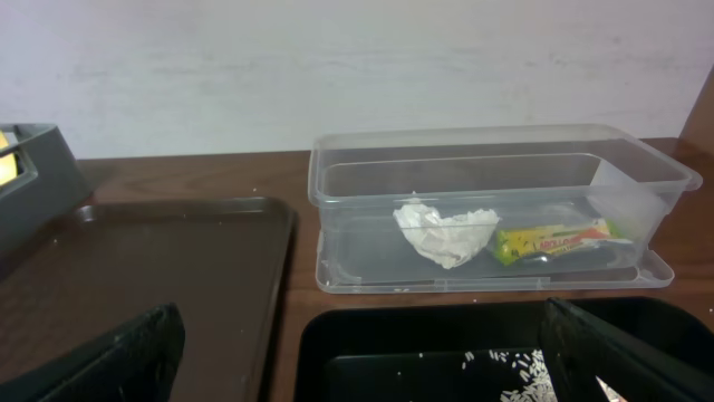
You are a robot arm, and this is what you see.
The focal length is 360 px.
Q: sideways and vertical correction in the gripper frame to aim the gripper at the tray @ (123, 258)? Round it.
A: left 10 in, down 6 in
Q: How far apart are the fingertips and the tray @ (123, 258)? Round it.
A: roughly 15 in
